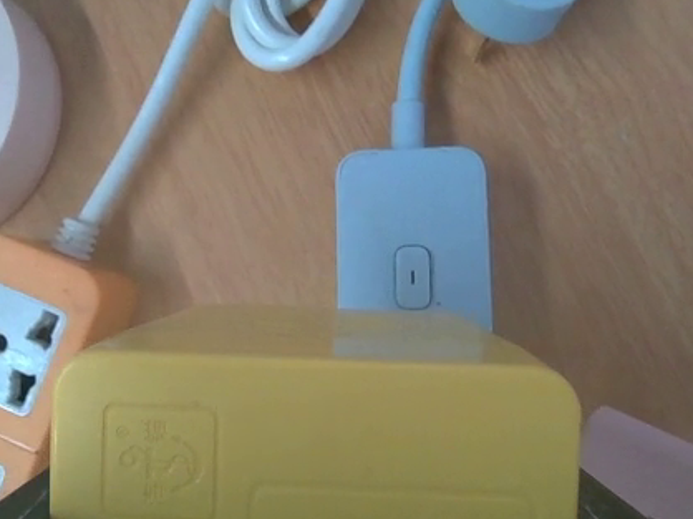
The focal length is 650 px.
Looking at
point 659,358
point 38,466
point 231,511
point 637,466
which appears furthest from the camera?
point 659,358

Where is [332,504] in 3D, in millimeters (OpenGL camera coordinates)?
(-2, -27, -72)

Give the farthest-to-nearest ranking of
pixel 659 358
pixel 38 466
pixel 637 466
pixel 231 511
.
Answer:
pixel 659 358
pixel 38 466
pixel 637 466
pixel 231 511

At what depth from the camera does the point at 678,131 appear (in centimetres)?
21.6

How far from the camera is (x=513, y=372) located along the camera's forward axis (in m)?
0.073

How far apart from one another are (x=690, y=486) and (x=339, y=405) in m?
0.114

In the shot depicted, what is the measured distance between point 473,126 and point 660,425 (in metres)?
0.111

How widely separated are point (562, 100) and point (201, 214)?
0.414ft

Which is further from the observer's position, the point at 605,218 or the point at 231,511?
the point at 605,218

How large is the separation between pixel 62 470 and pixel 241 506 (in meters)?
0.020

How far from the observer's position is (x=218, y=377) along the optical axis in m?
0.072

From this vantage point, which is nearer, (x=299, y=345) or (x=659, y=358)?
(x=299, y=345)

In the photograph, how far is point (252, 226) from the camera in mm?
220

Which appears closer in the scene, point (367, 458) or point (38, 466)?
point (367, 458)

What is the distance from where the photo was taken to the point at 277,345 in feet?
0.268

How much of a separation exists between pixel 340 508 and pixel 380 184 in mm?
130

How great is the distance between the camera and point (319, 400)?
7.2 centimetres

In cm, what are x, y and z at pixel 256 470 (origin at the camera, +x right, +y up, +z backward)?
(-1.0, -2.3, -7.1)

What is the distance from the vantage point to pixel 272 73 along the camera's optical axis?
0.224m

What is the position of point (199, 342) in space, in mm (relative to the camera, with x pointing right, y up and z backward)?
(-18, -10, -81)

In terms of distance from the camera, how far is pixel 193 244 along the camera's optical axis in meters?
0.221

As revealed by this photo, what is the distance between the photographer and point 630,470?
0.521ft

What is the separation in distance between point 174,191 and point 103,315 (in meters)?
0.052
